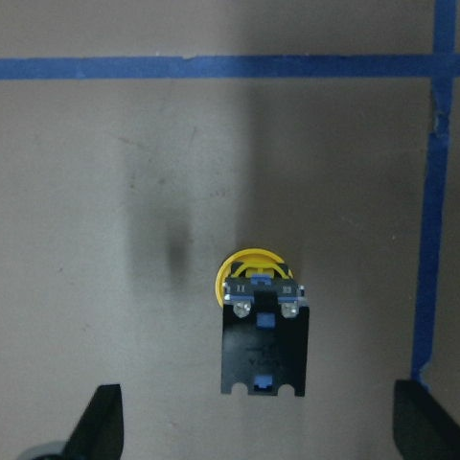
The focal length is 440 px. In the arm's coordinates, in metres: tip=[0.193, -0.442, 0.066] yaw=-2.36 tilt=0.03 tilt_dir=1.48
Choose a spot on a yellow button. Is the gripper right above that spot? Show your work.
Yellow button: pixel (261, 331)
Where the gripper would land: (254, 391)
Error right in the picture ≈ 0.003 m
Error up in the picture ≈ 0.025 m
Picture right, in the arm's axes = (cos(yaw), sin(yaw)) = (cos(-2.36), sin(-2.36)) = (-0.710, -0.704)
Picture up, in the arm's axes = (-sin(yaw), cos(yaw)) = (0.704, -0.710)
Move = error right × picture right + error up × picture up = 0.003 × (-0.710, -0.704) + 0.025 × (0.704, -0.710) = (0.015, -0.020) m
Goal = tip + move = (0.193, -0.442) + (0.015, -0.020) = (0.208, -0.462) m
Distance to move = √(0.015² + (-0.020)²) = 0.025 m
Lined up (within 0.02 m)? 0.025 ≥ 0.02, so no
